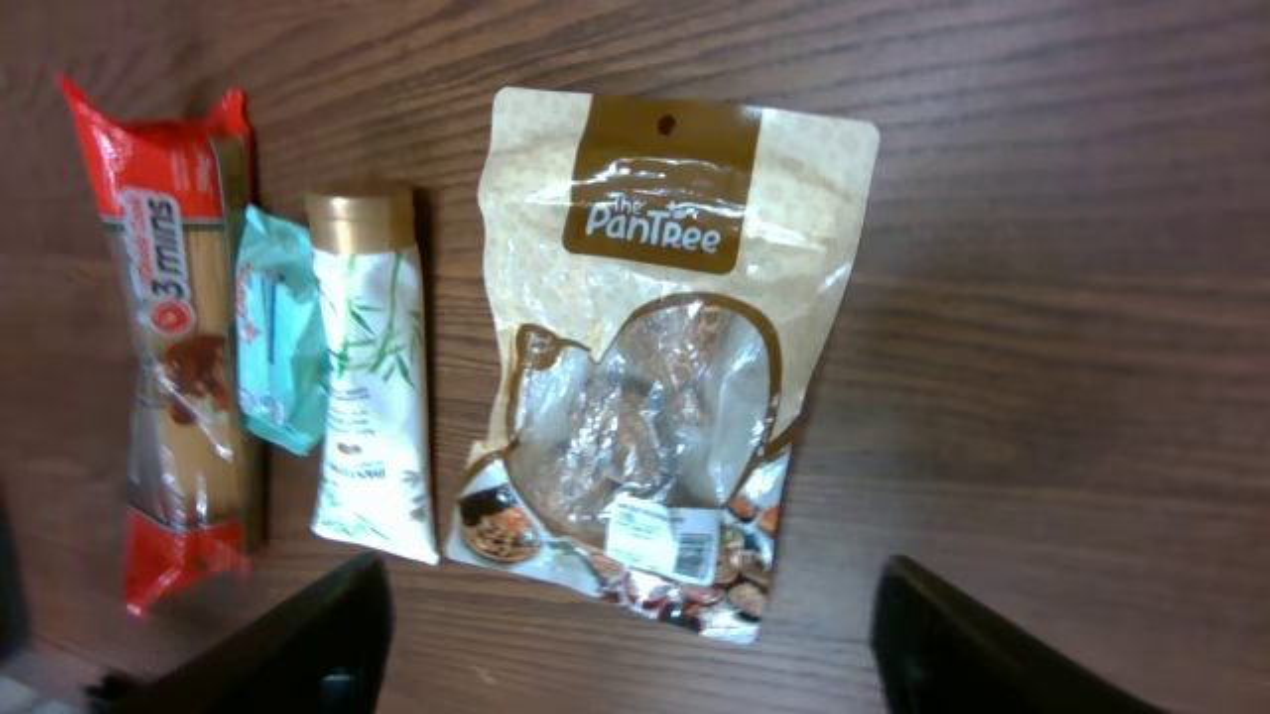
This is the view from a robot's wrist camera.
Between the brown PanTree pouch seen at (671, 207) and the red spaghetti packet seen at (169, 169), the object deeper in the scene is the red spaghetti packet.
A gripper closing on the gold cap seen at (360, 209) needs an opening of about 4.5 centimetres.
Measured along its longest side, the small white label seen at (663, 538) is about 4.9 centimetres.
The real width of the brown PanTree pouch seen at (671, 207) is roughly 14.2 centimetres.
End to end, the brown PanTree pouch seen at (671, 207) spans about 22.4 centimetres.
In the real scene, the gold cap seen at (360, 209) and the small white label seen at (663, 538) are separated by 19.8 centimetres, point to point.
